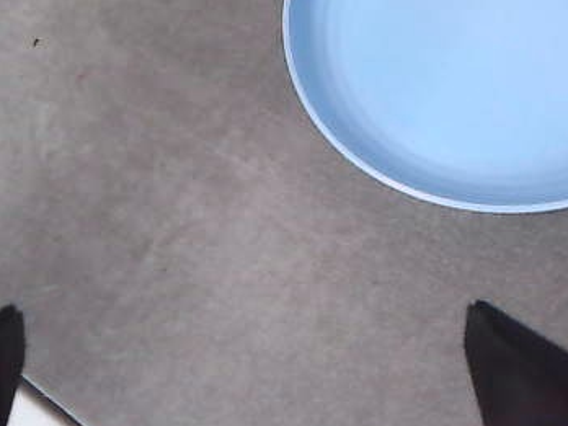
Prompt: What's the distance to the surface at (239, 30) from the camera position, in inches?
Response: About 15.0 inches.

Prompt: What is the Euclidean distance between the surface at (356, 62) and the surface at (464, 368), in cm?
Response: About 14.6 centimetres apart.

